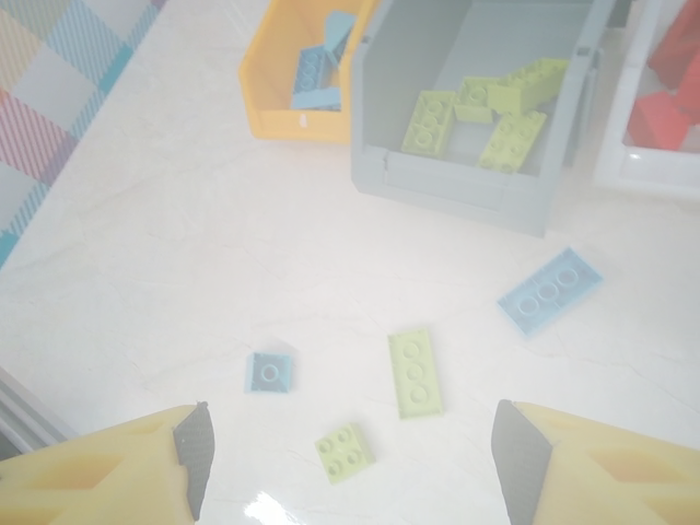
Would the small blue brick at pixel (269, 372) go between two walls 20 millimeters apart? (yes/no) No.
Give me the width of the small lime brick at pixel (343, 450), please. 36 millimeters.
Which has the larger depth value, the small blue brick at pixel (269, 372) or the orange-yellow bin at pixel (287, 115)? The orange-yellow bin.
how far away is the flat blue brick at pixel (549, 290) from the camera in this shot 291 millimeters.
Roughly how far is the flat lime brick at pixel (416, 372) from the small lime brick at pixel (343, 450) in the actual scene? 76 millimeters.
